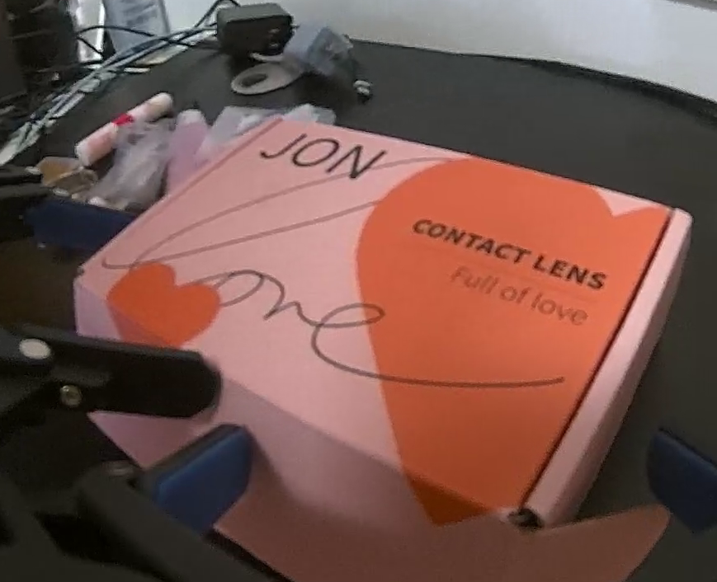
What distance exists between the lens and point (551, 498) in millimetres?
105

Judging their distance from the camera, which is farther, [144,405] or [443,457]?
[144,405]

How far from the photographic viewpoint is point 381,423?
4.80 inches

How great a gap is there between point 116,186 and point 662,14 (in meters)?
0.349

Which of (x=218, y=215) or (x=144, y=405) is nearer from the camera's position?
(x=144, y=405)

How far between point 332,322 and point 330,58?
31.7 cm

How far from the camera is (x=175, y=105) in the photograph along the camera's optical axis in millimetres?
441

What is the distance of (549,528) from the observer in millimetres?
106

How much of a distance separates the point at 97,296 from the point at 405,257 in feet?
0.327

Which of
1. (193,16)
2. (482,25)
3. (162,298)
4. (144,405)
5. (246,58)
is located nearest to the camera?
(144,405)

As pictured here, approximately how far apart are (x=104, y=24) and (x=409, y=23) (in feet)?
1.435

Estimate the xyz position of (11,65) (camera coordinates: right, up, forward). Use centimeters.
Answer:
(-40.4, 24.9, 58.1)

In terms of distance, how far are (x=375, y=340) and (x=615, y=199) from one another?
0.080 m

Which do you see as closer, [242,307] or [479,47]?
[242,307]

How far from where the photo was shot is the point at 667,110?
1.066 ft

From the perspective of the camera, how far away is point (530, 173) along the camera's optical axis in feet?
0.567

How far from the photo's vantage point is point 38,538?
0.067 meters

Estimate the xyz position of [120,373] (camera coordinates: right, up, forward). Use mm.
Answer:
(-55, -19, 133)

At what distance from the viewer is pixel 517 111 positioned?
34.5cm

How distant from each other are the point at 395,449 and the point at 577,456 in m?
0.036

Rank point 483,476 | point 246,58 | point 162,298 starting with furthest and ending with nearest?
1. point 246,58
2. point 162,298
3. point 483,476

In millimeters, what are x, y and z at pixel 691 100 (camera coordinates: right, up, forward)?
(201, 119, 322)

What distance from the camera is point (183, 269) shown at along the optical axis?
6.98 inches
